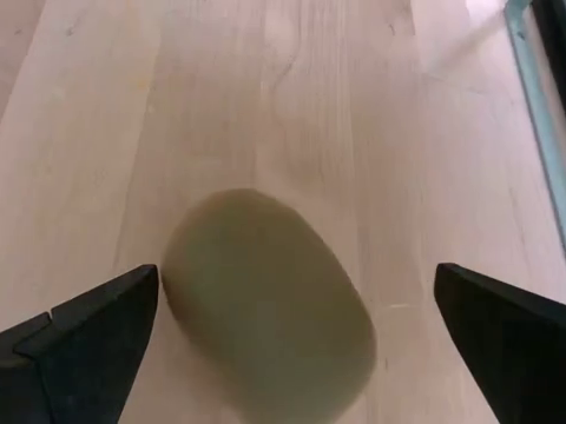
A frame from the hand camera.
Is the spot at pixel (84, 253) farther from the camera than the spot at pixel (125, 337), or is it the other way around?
The spot at pixel (84, 253)

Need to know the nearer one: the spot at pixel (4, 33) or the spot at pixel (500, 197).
The spot at pixel (4, 33)

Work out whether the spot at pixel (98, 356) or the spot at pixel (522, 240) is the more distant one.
The spot at pixel (522, 240)

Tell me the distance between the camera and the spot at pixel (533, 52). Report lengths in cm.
28.1 centimeters

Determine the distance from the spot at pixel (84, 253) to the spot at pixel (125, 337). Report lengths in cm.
5.2 centimeters

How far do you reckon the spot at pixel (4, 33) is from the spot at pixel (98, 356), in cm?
14.2 centimeters

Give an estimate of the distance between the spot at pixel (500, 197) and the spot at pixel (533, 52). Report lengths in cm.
13.9 centimeters

